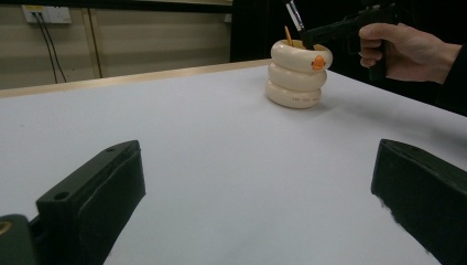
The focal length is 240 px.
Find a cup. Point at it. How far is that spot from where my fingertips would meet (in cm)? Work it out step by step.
Where the fingertips would meet: at (255, 146), depth ~ 11.2 cm
Cup: at (297, 74), depth ~ 37.7 cm
Forward = object depth - fingertip depth = 37.7 - 11.2 = 26.5 cm
Right of the fingertips ~ 9.3 cm
Down from the fingertips ~ -9.8 cm
Distance = sqrt(forward**2 + right**2 + down**2) = sqrt(26.5**2 + 9.3**2 + (-9.8)**2) = 29.7 cm
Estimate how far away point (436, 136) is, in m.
0.38
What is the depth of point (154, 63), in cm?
158.1
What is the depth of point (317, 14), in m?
1.18
